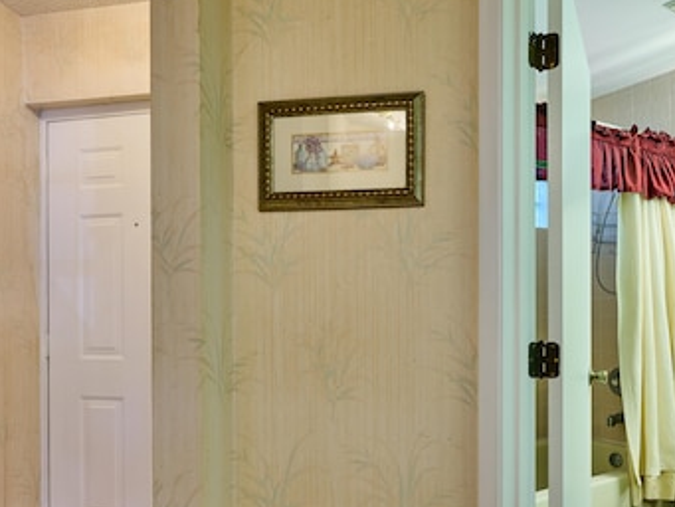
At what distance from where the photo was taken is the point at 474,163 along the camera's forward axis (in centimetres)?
140

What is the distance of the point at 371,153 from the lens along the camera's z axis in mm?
1474

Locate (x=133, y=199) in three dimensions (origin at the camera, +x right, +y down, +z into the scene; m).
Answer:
(-0.89, -0.23, 2.63)

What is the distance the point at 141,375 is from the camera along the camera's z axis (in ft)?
8.33

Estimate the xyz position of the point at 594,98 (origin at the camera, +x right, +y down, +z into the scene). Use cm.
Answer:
(157, -93, 325)

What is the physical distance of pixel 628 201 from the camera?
2.52 metres

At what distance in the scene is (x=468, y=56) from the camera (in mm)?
1424

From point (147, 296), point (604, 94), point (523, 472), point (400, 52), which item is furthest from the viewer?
point (604, 94)

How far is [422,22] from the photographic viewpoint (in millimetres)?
1474

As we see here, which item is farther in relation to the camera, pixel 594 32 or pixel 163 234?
pixel 594 32

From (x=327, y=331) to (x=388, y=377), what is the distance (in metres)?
0.21

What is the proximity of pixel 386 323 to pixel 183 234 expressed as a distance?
551 mm

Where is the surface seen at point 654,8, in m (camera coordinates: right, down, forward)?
(1.39, -1.06, 2.35)

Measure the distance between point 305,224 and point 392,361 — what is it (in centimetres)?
44

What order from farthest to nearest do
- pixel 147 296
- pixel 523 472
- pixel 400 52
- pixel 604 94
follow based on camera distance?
1. pixel 604 94
2. pixel 147 296
3. pixel 400 52
4. pixel 523 472

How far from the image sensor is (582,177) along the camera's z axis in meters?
1.66

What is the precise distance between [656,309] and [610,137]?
2.76ft

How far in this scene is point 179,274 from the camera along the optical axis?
1384 millimetres

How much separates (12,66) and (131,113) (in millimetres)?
544

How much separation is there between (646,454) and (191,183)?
2304 mm

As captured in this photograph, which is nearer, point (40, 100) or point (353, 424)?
point (353, 424)

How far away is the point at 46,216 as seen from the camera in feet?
9.00

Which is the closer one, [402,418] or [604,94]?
[402,418]
